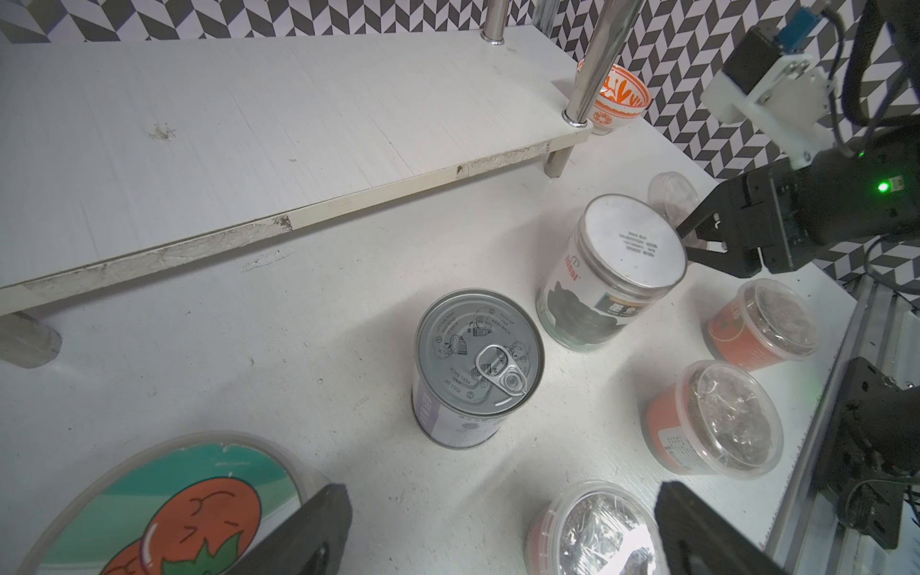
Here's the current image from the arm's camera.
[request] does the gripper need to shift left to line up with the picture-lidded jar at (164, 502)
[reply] Yep
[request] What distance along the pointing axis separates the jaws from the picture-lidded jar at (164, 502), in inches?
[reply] It's 0.4 inches.
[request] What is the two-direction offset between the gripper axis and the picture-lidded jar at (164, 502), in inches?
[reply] You'd move 4.5 inches left and 0.9 inches down.
